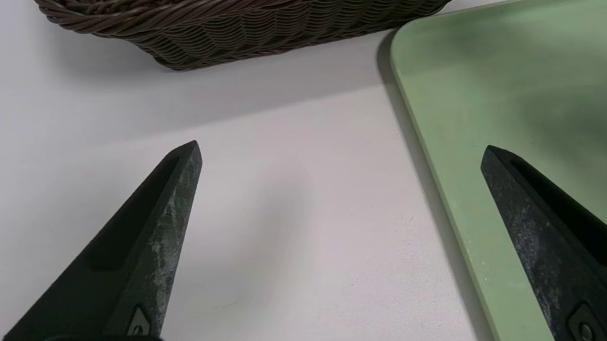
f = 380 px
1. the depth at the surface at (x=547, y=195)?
9.4 cm
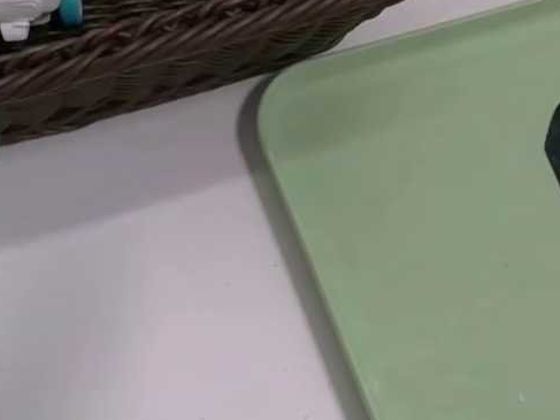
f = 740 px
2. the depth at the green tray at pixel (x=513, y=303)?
31.9 cm
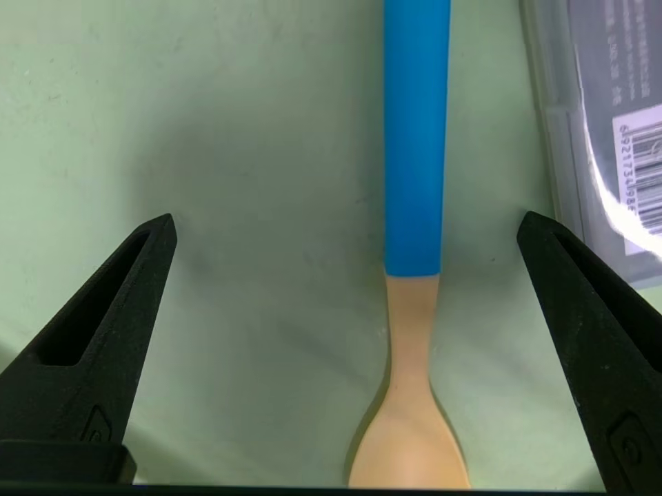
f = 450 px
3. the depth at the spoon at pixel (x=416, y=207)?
11.0 cm
